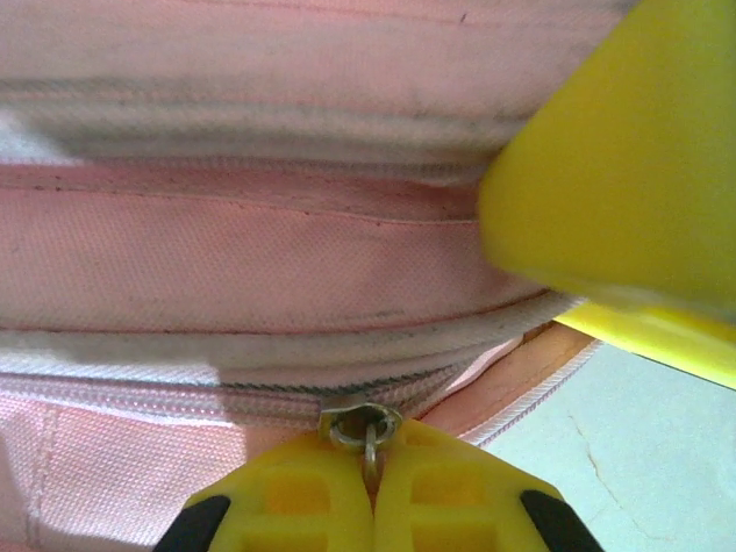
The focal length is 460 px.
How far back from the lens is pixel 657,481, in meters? 0.248 m
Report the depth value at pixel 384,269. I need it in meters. 0.090 m
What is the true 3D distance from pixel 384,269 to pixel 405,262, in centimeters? 0.4 cm
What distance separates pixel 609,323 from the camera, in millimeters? 99 mm
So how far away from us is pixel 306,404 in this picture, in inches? 3.3 in
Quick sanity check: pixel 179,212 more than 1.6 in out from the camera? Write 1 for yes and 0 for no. 1
